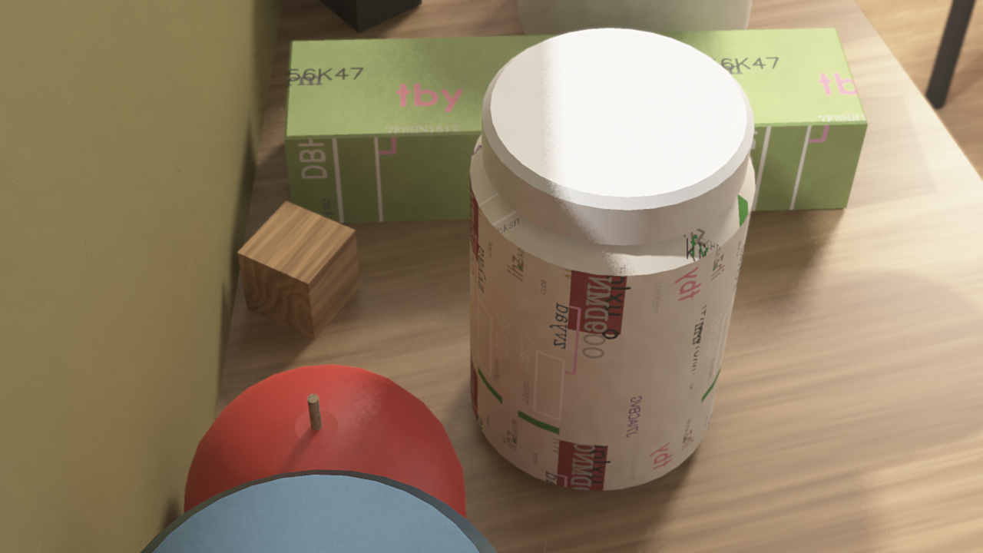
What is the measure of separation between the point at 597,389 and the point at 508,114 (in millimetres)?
72

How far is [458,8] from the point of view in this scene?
545 mm

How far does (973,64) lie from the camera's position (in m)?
1.98

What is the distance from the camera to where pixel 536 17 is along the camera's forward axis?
1.708 ft

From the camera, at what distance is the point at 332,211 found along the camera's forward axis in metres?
0.46

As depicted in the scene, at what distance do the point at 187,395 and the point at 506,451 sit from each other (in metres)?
0.09

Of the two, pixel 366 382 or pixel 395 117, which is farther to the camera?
pixel 395 117

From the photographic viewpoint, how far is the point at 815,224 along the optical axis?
1.545ft

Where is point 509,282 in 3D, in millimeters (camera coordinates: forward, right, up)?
(350, 4, -1)

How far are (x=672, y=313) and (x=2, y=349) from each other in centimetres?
16.5

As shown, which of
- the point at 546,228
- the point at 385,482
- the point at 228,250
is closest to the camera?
the point at 385,482

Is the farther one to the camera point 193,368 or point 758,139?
point 758,139

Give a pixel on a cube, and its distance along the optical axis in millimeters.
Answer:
(299,269), 422 millimeters

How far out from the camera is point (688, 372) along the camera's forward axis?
368 millimetres

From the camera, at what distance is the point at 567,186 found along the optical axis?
0.32 metres

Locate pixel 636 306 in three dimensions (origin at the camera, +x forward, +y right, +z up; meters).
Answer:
(0.340, 0.033, -0.007)

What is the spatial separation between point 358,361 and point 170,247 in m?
0.09

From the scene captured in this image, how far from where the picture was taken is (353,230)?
0.43 m
